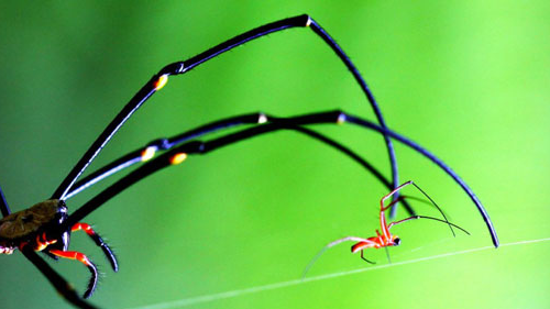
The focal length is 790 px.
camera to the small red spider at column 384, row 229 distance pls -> It's about 11.4 centimeters away.
